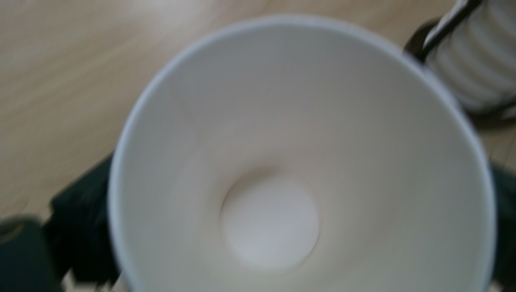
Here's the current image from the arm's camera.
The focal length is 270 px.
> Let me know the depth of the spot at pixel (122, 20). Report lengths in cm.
21.3 cm.
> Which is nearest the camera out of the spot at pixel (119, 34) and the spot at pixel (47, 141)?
Going with the spot at pixel (47, 141).
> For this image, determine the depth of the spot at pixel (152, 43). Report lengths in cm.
Roughly 20.7 cm.
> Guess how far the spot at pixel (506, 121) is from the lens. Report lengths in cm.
19.4 cm or so.
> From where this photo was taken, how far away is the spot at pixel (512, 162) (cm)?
19.6 cm from the camera.
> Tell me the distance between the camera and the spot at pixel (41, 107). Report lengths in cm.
The camera is 17.8 cm from the spot at pixel (41, 107).
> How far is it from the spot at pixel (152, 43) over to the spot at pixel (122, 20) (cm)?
Around 3.5 cm.
